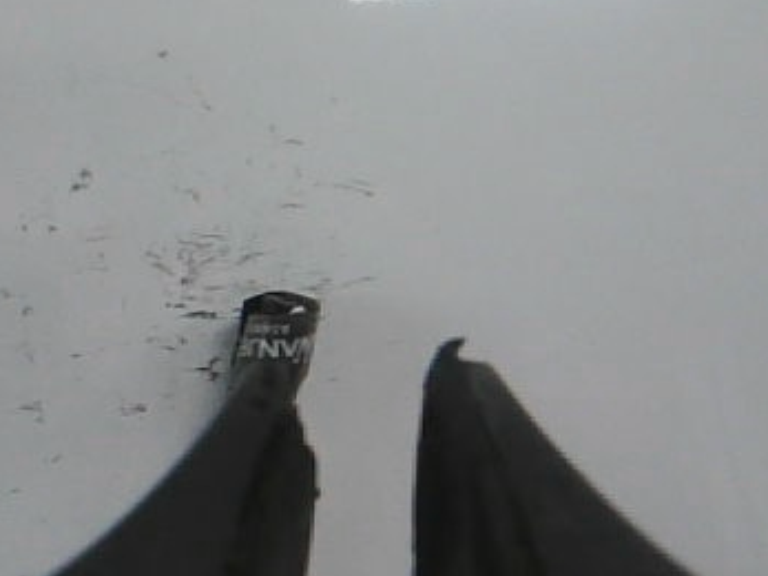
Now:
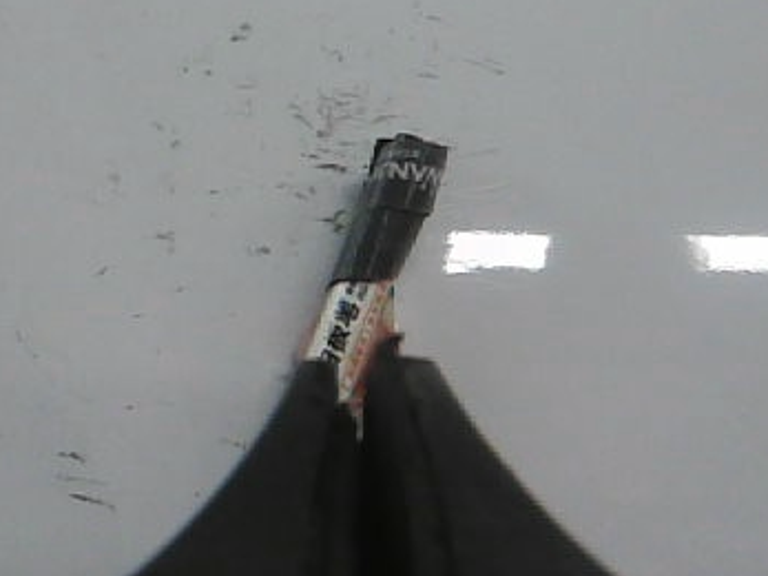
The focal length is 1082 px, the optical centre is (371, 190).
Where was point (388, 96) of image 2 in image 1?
[252, 232]
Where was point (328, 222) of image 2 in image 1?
[203, 371]
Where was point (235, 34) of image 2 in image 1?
[76, 182]
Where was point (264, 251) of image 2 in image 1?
[139, 409]
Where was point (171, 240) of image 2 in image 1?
[39, 409]
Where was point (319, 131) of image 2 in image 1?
[182, 278]
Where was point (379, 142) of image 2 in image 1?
[248, 301]
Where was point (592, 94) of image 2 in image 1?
[469, 208]
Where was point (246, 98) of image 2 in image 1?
[98, 252]
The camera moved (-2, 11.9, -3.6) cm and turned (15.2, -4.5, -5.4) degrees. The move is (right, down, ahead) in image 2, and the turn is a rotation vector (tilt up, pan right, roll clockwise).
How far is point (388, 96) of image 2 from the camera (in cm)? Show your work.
Match in image 1: (252, 232)
Lens distortion: small
With the camera's turn undone = (252, 232) rotated by (-15.2, 4.5, 5.4) degrees = (317, 520)
Disparity in y = 520 − 96 = 424 px
Pixels from centre = 520 − 190 = 330 px
Depth = (focal length × move down − pixels from centre × move ahead) / disparity = (1082 × 11.9 − 330 × (-3.6)) / 424 = (12875.8 − (-1188)) / 424 = 14063.8 / 424 = 33.2 cm
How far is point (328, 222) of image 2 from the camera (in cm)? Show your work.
Match in image 1: (203, 371)
Lens distortion: small
With the camera's turn undone = (203, 371) rotated by (-15.2, 4.5, 5.4) degrees = (248, 669)
Disparity in y = 669 − 222 = 447 px
Pixels from centre = 669 − 190 = 479 px
Depth = (focal length × move down − pixels from centre × move ahead) / disparity = (1082 × 11.9 − 479 × (-3.6)) / 447 = (12875.8 − (-1724.4)) / 447 = 14600.2 / 447 = 32.7 cm
